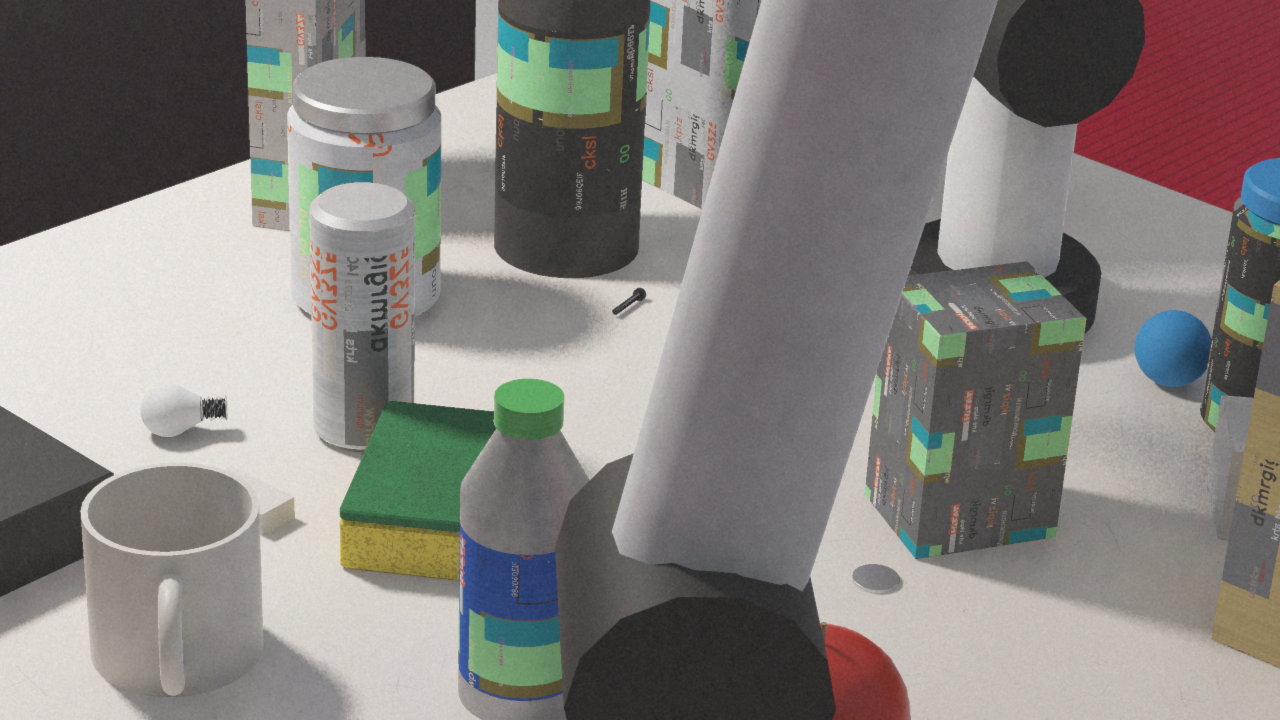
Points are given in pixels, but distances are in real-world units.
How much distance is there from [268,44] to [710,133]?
10.90 inches

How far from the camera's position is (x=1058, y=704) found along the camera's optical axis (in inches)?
47.58

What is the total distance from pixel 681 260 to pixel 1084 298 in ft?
0.806

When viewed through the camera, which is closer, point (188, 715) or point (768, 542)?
point (768, 542)

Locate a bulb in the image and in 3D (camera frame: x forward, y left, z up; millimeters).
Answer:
[178, 409], at (1369, 239, -26)

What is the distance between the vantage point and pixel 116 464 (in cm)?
135.8

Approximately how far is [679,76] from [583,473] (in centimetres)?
53.9

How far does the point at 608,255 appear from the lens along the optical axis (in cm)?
156.7

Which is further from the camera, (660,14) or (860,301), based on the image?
(660,14)

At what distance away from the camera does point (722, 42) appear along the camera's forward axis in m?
1.595

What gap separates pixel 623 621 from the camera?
909 mm

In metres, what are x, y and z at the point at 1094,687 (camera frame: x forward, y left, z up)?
(1.222, -0.210, -0.151)

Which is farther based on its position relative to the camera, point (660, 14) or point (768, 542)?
point (660, 14)

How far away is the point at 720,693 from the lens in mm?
926

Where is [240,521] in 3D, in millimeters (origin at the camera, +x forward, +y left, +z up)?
(1214, 183, -74)

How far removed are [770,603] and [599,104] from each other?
64.7 cm

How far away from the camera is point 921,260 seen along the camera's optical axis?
152.7cm

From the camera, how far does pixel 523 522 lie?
1124mm

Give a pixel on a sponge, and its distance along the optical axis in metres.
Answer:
(412, 490), 1.283 metres
